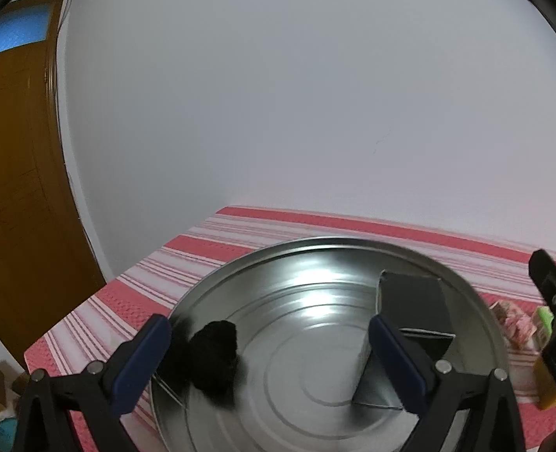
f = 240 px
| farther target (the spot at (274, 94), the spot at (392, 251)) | The spot at (274, 94) |
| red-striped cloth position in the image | (205, 254) |
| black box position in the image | (412, 309) |
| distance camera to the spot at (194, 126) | 54cm |
